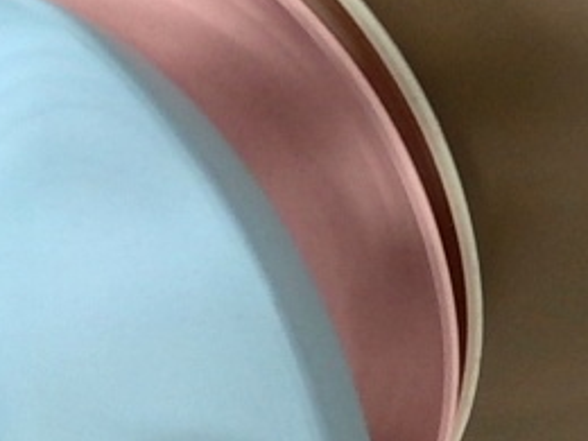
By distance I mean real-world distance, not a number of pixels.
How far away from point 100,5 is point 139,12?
1.0cm

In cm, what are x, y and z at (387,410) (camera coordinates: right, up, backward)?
(2.2, -4.4, -20.0)

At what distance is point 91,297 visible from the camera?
21.8 cm

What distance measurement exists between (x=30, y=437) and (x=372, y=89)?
0.139 metres

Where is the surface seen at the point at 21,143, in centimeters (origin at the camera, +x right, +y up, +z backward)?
(-6.1, 1.7, -21.2)

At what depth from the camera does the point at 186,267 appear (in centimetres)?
19.7

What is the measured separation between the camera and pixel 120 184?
0.200 meters

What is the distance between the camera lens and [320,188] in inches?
7.70

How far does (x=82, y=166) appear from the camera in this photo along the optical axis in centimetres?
20.5

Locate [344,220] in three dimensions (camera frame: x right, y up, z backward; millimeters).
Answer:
(12, 0, -195)

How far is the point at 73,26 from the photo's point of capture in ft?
0.538

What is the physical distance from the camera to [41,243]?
0.728ft

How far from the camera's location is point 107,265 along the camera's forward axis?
212 mm

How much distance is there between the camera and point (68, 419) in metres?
0.237

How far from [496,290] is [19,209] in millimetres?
116

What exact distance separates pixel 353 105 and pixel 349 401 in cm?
6.8
